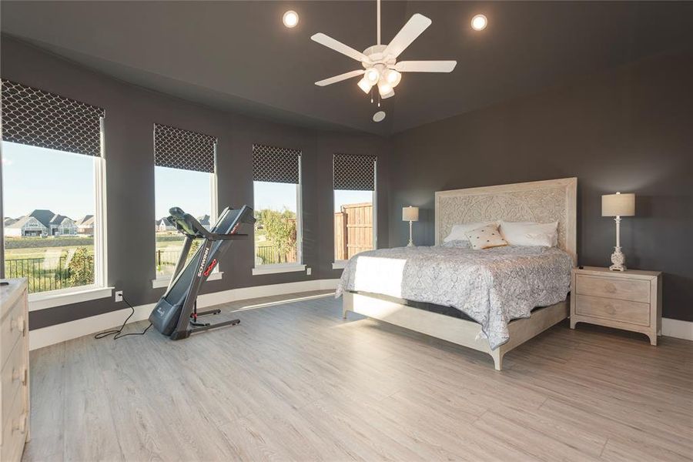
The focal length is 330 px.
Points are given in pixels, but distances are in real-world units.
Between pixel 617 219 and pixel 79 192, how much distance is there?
18.7 ft

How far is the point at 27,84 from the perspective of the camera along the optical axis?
121 inches

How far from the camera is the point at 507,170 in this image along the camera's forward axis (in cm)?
468

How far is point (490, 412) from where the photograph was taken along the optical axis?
2010mm

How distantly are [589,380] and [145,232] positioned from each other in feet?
15.3

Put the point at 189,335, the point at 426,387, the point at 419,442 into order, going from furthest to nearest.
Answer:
the point at 189,335
the point at 426,387
the point at 419,442

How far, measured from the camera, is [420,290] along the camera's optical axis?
3084mm

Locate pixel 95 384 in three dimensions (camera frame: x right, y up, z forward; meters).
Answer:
(-1.79, -1.09, 2.38)

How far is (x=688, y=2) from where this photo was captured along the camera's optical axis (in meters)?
2.98

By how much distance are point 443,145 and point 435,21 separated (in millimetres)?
1856

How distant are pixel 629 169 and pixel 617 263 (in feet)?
3.53

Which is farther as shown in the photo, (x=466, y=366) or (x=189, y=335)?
(x=189, y=335)

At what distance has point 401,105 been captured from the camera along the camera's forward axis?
550 centimetres

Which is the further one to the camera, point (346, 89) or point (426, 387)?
point (346, 89)

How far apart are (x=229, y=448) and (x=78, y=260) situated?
3045 millimetres

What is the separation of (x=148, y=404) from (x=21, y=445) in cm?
60

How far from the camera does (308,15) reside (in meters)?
3.79

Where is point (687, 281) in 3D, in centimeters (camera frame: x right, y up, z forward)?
(336, -50, 328)

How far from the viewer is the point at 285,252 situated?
5.61m

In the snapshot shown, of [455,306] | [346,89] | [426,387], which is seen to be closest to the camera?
[426,387]

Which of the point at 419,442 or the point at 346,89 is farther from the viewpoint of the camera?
the point at 346,89

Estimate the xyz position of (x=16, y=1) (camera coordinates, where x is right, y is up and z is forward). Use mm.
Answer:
(-2691, 1875, 2721)

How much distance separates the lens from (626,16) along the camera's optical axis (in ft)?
10.7
